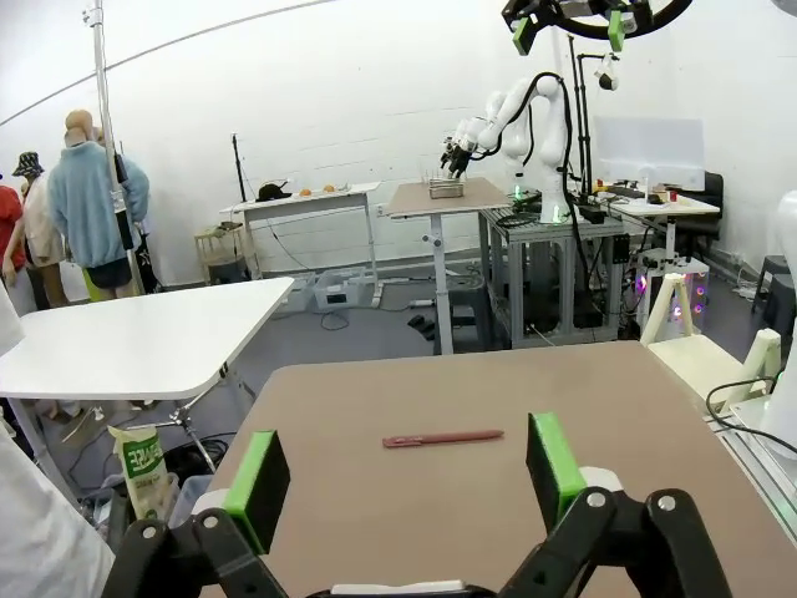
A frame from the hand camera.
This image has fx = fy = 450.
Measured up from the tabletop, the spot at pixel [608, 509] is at 0.262 m.
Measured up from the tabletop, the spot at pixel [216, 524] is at 0.261 m.
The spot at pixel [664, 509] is 0.261 m above the tabletop.
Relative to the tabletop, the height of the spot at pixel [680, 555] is 0.261 m.
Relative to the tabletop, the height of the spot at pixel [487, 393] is 0.000 m.
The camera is 0.341 m above the tabletop.
